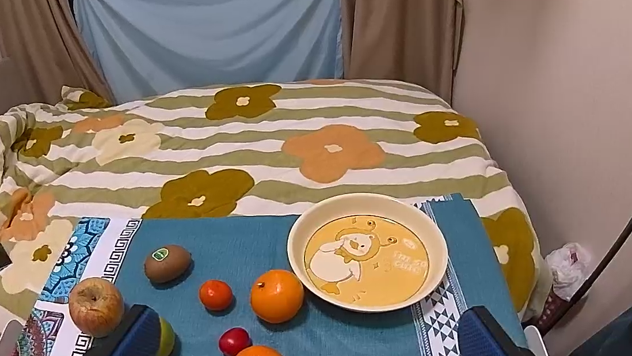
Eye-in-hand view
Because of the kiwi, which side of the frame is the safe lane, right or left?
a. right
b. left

a. right

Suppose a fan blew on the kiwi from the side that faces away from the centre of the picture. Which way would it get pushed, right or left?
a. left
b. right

b. right

